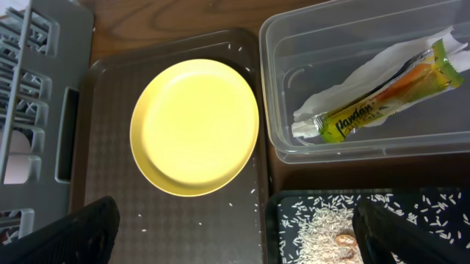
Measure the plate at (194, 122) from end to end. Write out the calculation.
Actual span ≈ 18.7 cm
Endpoints: (194, 59), (194, 196)
Span in pixels = 196 − 59 = 137 px
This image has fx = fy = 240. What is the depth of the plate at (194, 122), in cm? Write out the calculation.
Distance from the camera = focal length × actual span ÷ span in pixels = 240 × 18.7 ÷ 137 = 32.8 cm
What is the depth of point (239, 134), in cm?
31.1
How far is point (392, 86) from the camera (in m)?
0.231
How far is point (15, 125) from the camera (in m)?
0.309
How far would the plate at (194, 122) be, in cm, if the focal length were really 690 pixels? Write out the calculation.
Distance from the camera = focal length × actual span ÷ span in pixels = 690 × 18.7 ÷ 137 = 94.2 cm
